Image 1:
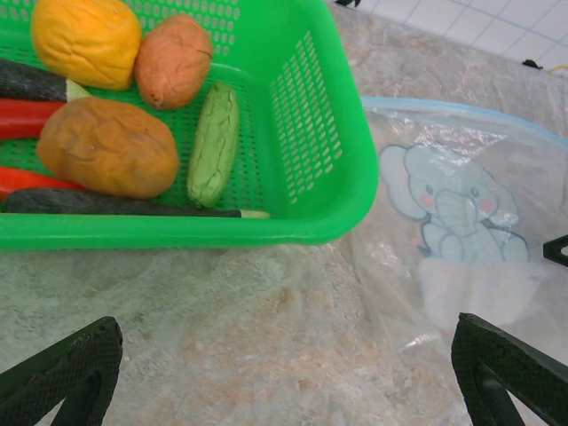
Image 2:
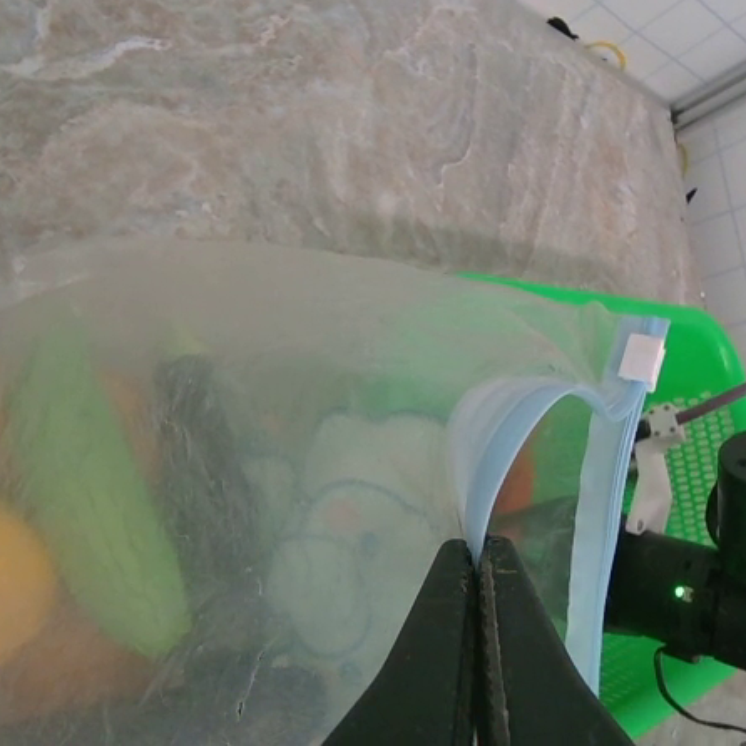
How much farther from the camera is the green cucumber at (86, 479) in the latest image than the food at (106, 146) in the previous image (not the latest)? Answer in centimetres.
7
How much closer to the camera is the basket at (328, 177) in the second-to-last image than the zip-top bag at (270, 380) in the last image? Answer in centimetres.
7
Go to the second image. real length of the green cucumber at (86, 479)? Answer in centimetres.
14
